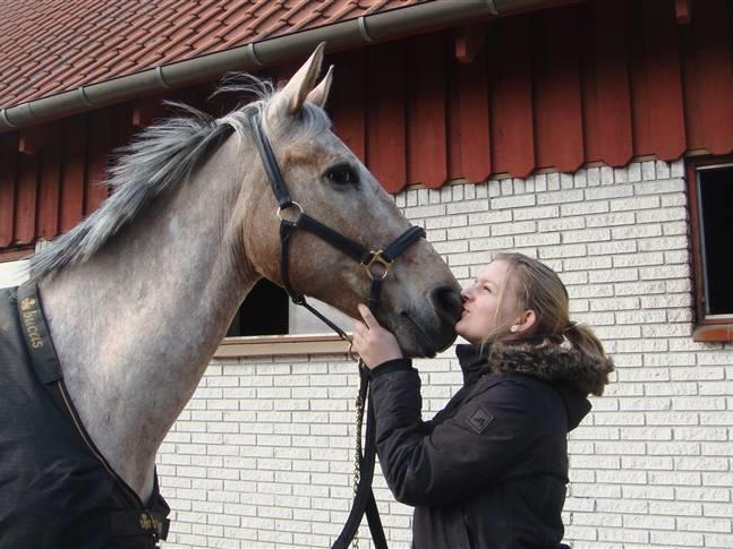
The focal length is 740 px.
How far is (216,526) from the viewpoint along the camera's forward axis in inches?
207

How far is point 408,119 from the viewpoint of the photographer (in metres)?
4.87

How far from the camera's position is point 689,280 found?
395 cm

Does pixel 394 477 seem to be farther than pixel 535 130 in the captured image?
No

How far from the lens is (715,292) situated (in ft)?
13.4

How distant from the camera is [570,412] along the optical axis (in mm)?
1841

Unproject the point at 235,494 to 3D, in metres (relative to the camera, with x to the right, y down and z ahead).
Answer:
(-0.92, 1.55, 5.20)

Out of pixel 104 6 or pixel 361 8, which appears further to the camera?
pixel 104 6

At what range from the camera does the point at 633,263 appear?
411cm

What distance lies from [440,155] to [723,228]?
1.69 metres

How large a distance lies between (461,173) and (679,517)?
229cm

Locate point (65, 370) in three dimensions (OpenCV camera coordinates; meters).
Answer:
(-0.75, 0.24, 1.84)

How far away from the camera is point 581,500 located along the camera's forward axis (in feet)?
13.3

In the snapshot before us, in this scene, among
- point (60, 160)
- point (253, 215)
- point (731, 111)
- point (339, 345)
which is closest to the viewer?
point (253, 215)

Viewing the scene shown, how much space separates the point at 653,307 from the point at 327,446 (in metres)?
2.21

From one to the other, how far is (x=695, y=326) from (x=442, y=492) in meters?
2.74

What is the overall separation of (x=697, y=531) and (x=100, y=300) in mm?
3248

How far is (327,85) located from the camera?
2440 mm

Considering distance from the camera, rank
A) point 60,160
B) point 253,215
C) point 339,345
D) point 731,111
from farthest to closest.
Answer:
point 60,160 > point 339,345 > point 731,111 > point 253,215

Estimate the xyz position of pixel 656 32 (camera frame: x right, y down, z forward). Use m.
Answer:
(1.61, -1.34, 4.13)

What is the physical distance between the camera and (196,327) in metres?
1.97

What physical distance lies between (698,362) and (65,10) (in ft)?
24.0

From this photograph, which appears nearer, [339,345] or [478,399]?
[478,399]
